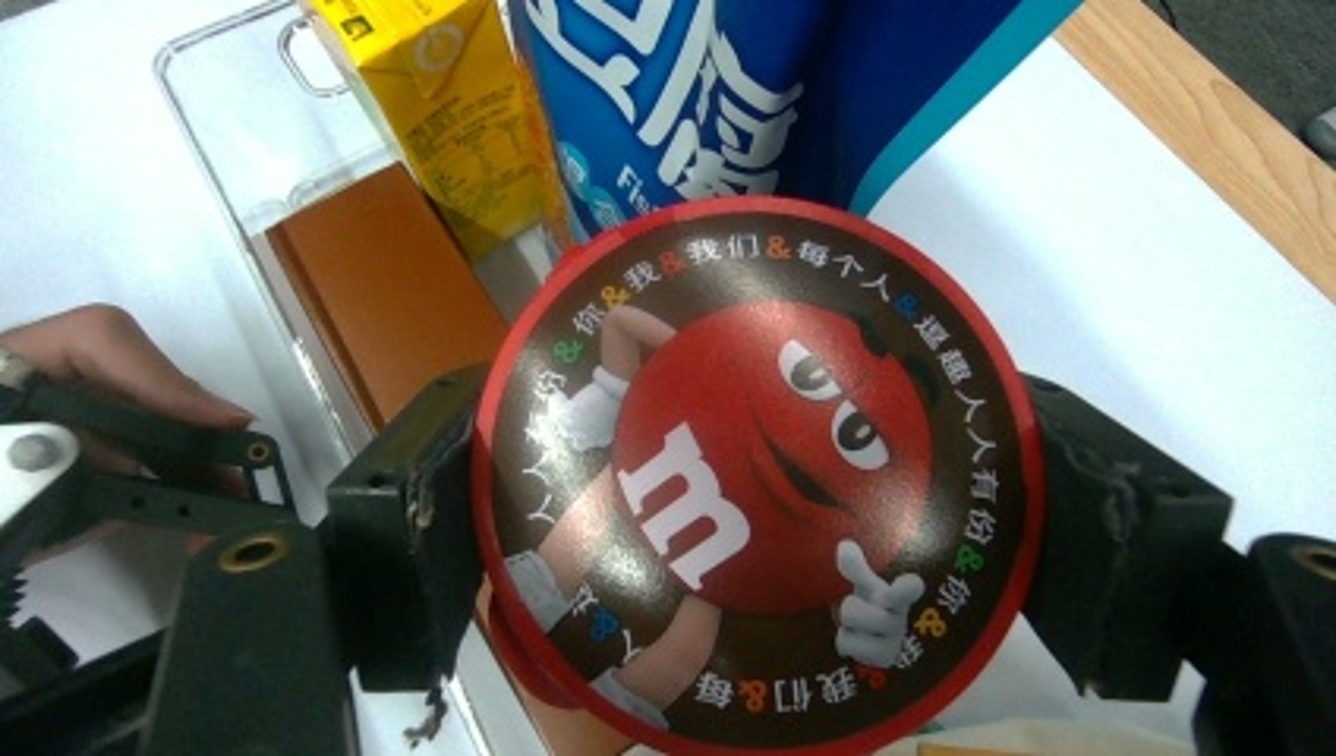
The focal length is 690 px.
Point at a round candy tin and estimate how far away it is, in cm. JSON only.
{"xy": [757, 496], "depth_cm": 8.0}
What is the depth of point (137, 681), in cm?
6.1
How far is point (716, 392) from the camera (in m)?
0.082
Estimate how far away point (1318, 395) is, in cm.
26.1
